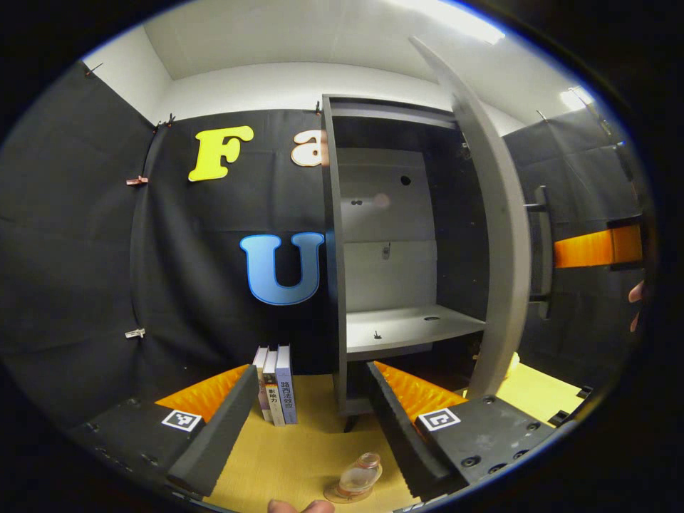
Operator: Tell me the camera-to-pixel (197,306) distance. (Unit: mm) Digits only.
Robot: 751
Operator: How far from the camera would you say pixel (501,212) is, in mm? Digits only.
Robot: 404
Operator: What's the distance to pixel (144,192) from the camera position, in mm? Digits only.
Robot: 662
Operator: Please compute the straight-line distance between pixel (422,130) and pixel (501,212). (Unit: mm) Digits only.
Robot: 331
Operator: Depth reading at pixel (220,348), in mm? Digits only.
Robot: 770
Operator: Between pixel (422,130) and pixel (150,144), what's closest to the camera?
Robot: pixel (422,130)
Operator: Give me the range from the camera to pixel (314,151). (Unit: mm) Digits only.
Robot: 879
